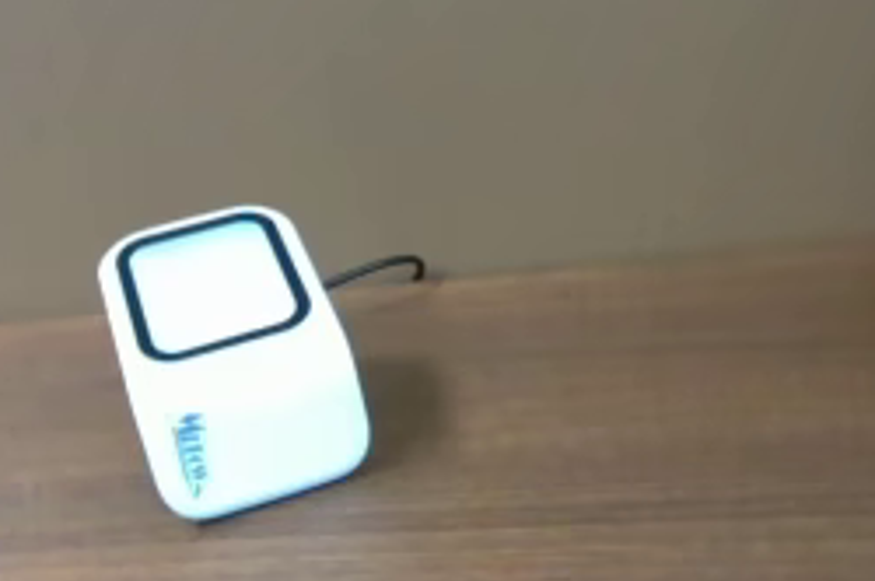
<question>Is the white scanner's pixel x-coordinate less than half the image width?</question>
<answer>yes</answer>
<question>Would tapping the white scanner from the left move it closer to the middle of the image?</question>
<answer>yes</answer>
